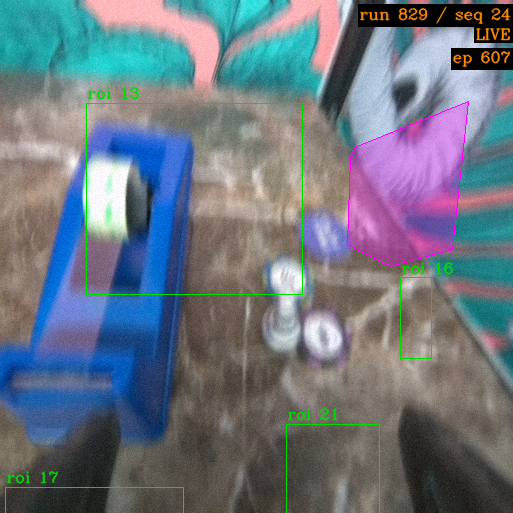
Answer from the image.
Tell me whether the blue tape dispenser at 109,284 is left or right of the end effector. Left.
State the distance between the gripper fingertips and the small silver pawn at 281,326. About 8.4 cm.
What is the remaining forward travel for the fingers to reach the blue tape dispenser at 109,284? About 4.9 cm.
